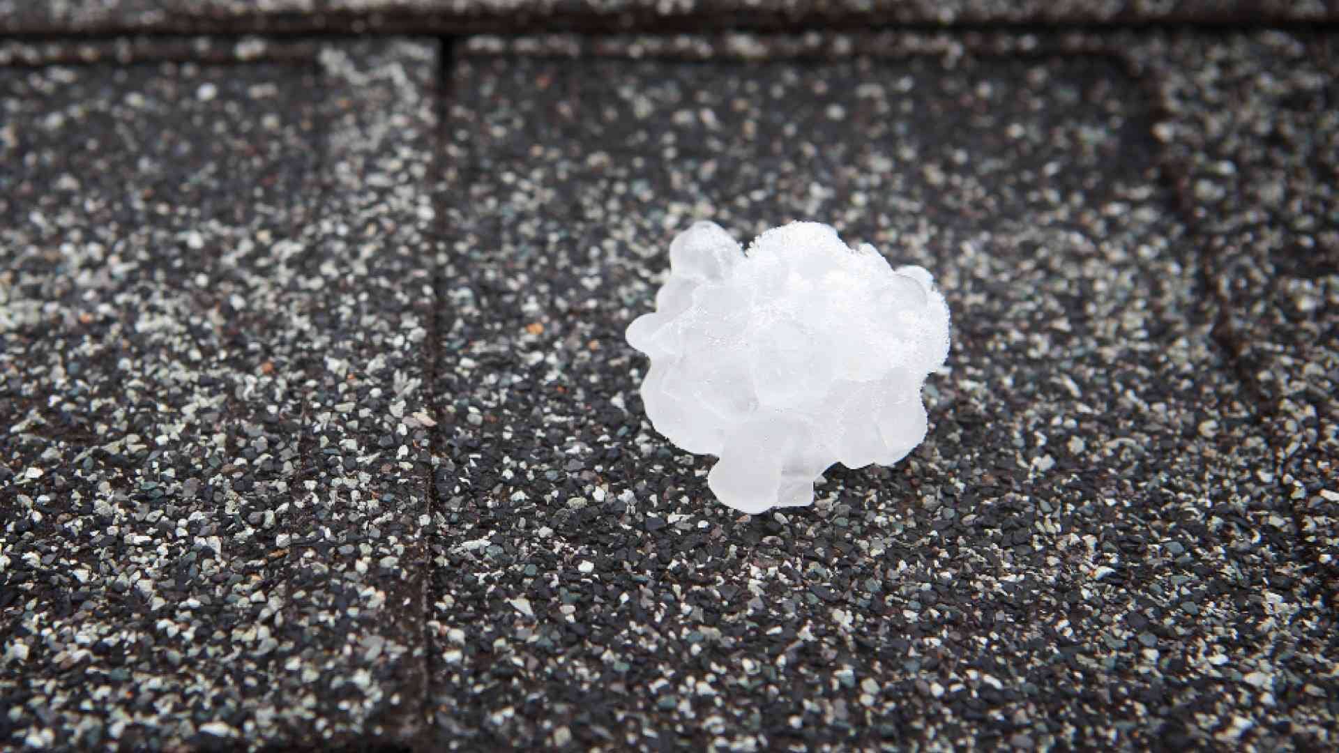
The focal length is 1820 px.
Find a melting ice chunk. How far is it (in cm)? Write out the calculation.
Location: (787, 357)
Endpoints: (632, 346), (946, 354)
Apparent span = sqrt((946 - 632)**2 + (354 - 346)**2) = 314 px
Physical span ~ 4.5 cm
Depth = focal length * physical span / apparent span = 1820 * 4.5 / 314 = 26.1 cm
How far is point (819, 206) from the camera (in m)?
0.32
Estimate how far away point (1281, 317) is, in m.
0.30
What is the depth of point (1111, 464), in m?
0.28
